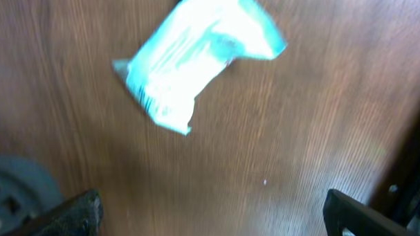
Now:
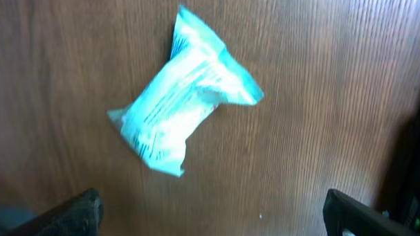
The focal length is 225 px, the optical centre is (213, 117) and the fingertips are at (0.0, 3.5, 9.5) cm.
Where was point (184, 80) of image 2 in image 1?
[198, 24]
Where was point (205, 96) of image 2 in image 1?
[219, 47]
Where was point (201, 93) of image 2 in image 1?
[216, 43]
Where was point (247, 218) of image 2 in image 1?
[251, 183]
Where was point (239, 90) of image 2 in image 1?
[258, 40]
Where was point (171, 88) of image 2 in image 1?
[183, 34]
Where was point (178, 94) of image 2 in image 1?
[190, 41]
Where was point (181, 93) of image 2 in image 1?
[194, 41]
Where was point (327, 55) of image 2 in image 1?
[359, 10]
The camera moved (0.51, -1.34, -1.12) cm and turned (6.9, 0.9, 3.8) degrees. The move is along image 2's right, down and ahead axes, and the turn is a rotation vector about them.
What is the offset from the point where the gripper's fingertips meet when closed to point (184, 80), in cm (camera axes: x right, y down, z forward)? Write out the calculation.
In image 1: (198, 24)
Lens distortion: small
With the camera's turn undone = (198, 24) rotated by (-6.9, -0.9, -3.8) degrees = (190, 55)
Parallax in y = 55 - 80 = -25 px
Pixels from centre = 55 - 117 = -62 px
Depth = (focal length · move down - pixels from centre · move ahead) / parallax = (225 · (-1.34) - (-62) · (-1.12)) / (-25) = (-301.5 - 69.44) / (-25) = -370.94 / (-25) = 14.8 cm
Right of the camera = (x - centre x) · depth / focal length = (184 - 213) · 14.8 / 225 = -1.9 cm
Down from the camera = (y - centre y) · depth / focal length = (80 - 117) · 14.8 / 225 = -2.4 cm
From the fingertips = (right, down, depth) - fingertips = (-1.9, -2.4, 14.8) - (0.0, 3.5, 9.5) = (-1.9, -5.9, 5.3) cm
Between the fingers? no
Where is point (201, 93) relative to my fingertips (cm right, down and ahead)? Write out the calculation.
In image 1: (216, 43)
Lens distortion: small
With the camera's turn undone = (216, 43) rotated by (-6.9, -0.9, -3.8) degrees = (209, 72)
Parallax in y = 72 - 93 = -21 px
Pixels from centre = 72 - 117 = -45 px
Depth = (focal length · move down - pixels from centre · move ahead) / parallax = (225 · (-1.34) - (-45) · (-1.12)) / (-21) = (-301.5 - 50.4) / (-21) = -351.9 / (-21) = 16.8 cm
Right of the camera = (x - centre x) · depth / focal length = (201 - 213) · 16.8 / 225 = -0.9 cm
Down from the camera = (y - centre y) · depth / focal length = (93 - 117) · 16.8 / 225 = -1.8 cm
From the fingertips = (right, down, depth) - fingertips = (-0.9, -1.8, 16.8) - (0.0, 3.5, 9.5) = (-0.9, -5.3, 7.3) cm
Between the fingers? no
